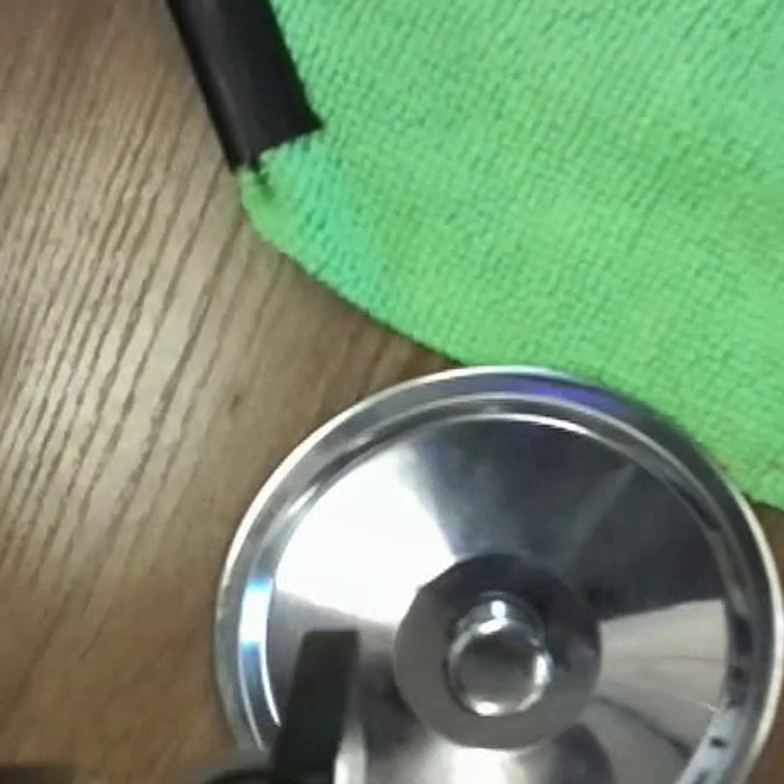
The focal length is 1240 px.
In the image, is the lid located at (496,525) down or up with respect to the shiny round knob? up
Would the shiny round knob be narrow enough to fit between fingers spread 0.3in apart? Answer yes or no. no
